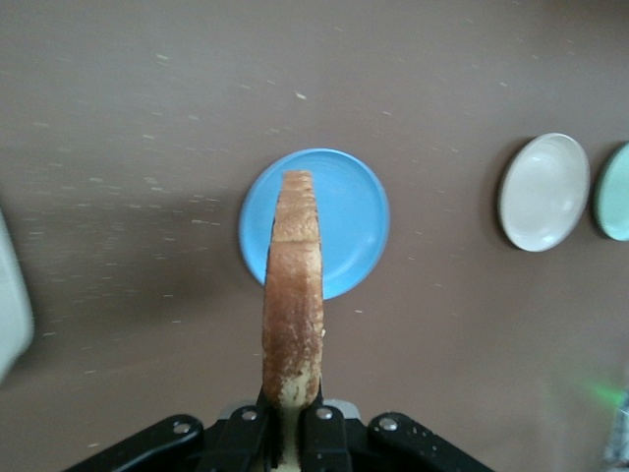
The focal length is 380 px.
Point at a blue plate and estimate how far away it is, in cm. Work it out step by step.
Location: (612, 192)
Edge pixels: (611, 156), (611, 237)
Size in pixels = 237 - 156 = 81 px
Physical size: about 15.5 cm
Distance from the camera = focal length * physical size / size in pixels = 380 * 15.5 / 81 = 72.7 cm
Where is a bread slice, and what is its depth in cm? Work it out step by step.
Location: (293, 290)
Edge pixels: (263, 320), (322, 320)
Size in pixels = 322 - 263 = 59 px
Physical size: about 1.8 cm
Distance from the camera = focal length * physical size / size in pixels = 380 * 1.8 / 59 = 11.6 cm
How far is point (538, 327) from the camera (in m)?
0.74
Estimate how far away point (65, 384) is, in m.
0.43
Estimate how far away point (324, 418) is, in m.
0.12
